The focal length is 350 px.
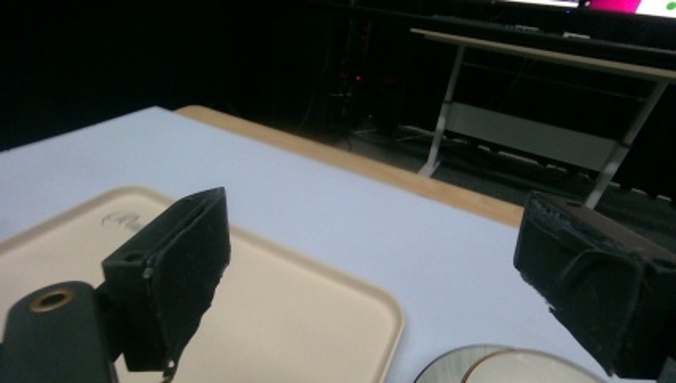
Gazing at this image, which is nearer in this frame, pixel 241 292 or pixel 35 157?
pixel 241 292

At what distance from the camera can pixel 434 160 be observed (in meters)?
1.81

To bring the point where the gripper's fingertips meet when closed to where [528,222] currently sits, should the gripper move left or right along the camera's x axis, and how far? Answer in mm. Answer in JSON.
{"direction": "right", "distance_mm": 39}

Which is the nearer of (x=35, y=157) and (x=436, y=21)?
(x=35, y=157)

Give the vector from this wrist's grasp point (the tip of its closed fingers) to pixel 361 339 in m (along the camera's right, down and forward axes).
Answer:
(0.012, 0.118, 0.184)

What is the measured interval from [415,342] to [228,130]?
0.52m

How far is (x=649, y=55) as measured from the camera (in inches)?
34.84

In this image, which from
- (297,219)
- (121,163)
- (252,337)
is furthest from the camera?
(121,163)

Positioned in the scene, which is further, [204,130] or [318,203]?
[204,130]

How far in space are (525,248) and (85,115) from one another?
50.02 inches

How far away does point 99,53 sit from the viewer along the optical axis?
1.03m

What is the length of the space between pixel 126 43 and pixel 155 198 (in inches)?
37.23

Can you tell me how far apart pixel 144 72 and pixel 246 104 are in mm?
509

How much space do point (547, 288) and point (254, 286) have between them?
0.29m

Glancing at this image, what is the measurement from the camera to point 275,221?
42.2cm

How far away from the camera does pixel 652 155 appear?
166.9 centimetres

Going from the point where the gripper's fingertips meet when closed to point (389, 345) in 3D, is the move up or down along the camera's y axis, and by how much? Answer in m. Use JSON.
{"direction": "down", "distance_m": 0.121}

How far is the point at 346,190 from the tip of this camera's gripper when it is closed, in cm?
38.3

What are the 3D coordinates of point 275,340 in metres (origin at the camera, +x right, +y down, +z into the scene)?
(-0.051, 0.124, 0.287)

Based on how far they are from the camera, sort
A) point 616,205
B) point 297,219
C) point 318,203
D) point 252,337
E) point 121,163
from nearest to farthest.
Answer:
1. point 252,337
2. point 297,219
3. point 318,203
4. point 121,163
5. point 616,205

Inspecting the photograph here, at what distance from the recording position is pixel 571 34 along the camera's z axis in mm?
1335

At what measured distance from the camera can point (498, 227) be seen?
1.498 ft

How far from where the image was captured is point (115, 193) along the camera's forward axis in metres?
0.42

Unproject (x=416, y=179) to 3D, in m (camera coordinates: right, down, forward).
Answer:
(0.134, -0.021, 0.579)

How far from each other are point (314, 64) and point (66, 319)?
60.02 inches

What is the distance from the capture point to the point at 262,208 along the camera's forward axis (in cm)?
43.9

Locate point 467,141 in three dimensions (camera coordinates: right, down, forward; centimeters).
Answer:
(80.1, -31.1, 210.6)
